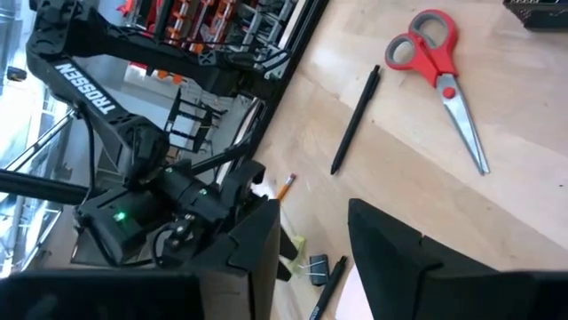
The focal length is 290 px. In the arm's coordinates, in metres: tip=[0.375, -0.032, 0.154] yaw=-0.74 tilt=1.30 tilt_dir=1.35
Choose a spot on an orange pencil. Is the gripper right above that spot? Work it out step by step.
Orange pencil: pixel (290, 179)
Spot straight below the gripper: (533, 270)
Gap right in the picture ~ -0.256 m
Gap up in the picture ~ 0.203 m
Picture right, in the arm's axes = (cos(yaw), sin(yaw)) = (cos(-0.74), sin(-0.74)) = (0.738, -0.674)
Picture up, in the arm's axes = (-sin(yaw), cos(yaw)) = (0.674, 0.738)
Move = gap right * picture right + gap up * picture up = -0.256 * (0.738, -0.674) + 0.203 * (0.674, 0.738) = (-0.052, 0.322) m
New position = tip + move = (0.375, -0.032) + (-0.052, 0.322) = (0.323, 0.290) m
Length of the move = sqrt((-0.052)**2 + 0.322**2) = 0.326 m
Lined up (within 0.02 m)? 0.326 >= 0.02, so no
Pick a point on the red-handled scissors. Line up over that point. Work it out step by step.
Red-handled scissors: pixel (430, 61)
Spot straight below the gripper: (533, 270)
Gap right in the picture ~ 0.007 m, after correcting for the viewing angle (in raw pixels, the point is left of the landing spot)
Gap up in the picture ~ 0.190 m
Picture right, in the arm's axes = (cos(yaw), sin(yaw)) = (cos(-0.74), sin(-0.74)) = (0.738, -0.674)
Picture up, in the arm's axes = (-sin(yaw), cos(yaw)) = (0.674, 0.738)
Move = gap right * picture right + gap up * picture up = 0.007 * (0.738, -0.674) + 0.190 * (0.674, 0.738) = (0.133, 0.136) m
New position = tip + move = (0.375, -0.032) + (0.133, 0.136) = (0.508, 0.104) m
Length of the move = sqrt(0.133**2 + 0.136**2) = 0.190 m
Lined up before the move (within 0.02 m)? 0.190 >= 0.02, so no
